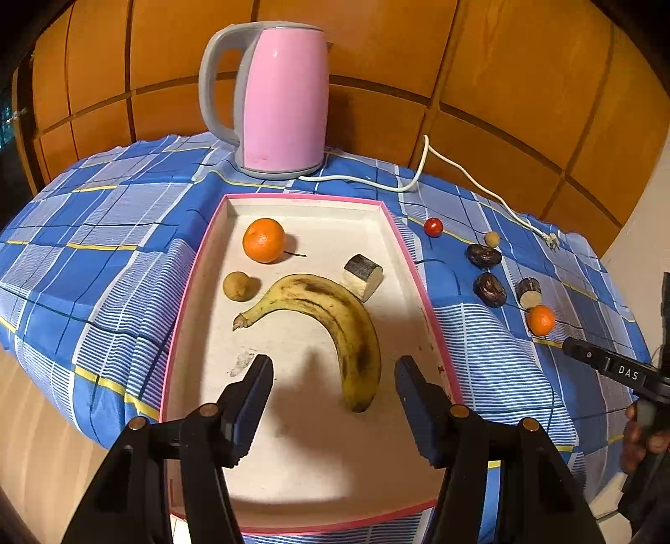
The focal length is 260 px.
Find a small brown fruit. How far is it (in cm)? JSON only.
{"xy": [237, 286], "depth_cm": 19.3}
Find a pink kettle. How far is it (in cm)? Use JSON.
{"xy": [275, 99], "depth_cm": 25.8}
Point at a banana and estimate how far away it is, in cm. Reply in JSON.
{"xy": [335, 310], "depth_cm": 18.4}
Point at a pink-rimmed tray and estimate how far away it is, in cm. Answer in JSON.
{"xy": [196, 268], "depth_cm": 18.9}
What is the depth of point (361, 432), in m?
0.153
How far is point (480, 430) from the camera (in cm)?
6.2
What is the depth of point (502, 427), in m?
0.065
